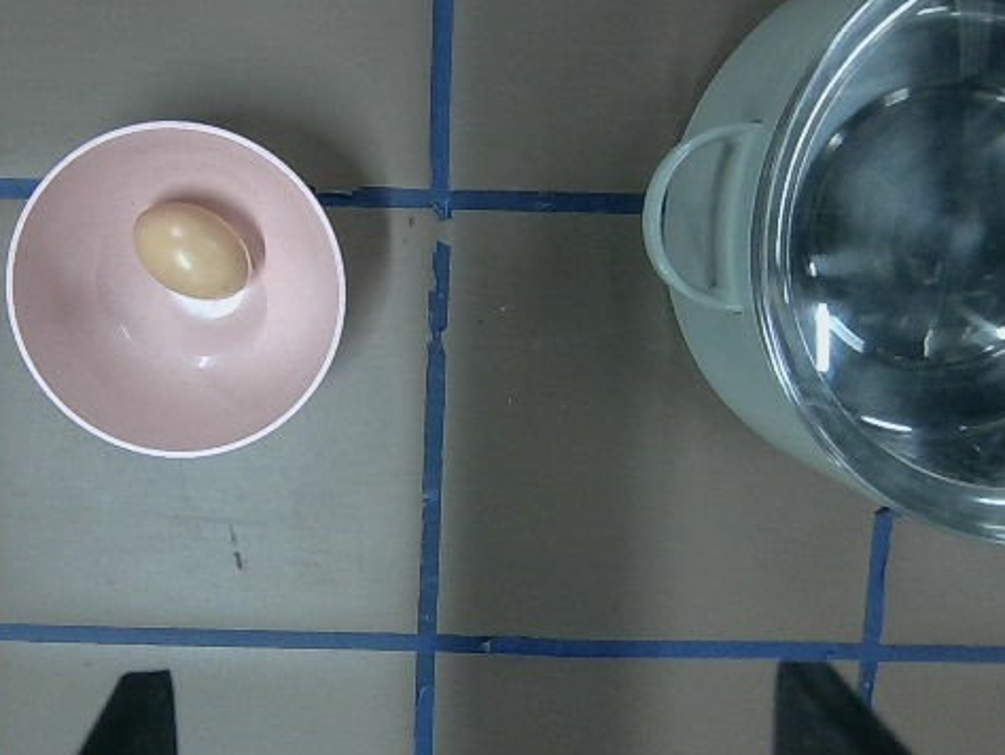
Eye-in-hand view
> Moving leftward in the image from the lid, is the gripper heading away from or toward the egg at (x=189, y=251)?
toward
> A hand reaching in from which edge of the photo is less likely to knock the egg at (x=189, y=251), right or left?
right
> Is it false that the egg at (x=189, y=251) is smaller than the pink bowl at (x=166, y=374) in real life?
no
> The egg at (x=189, y=251) is bigger than the pink bowl at (x=166, y=374) in real life: true or false?
false
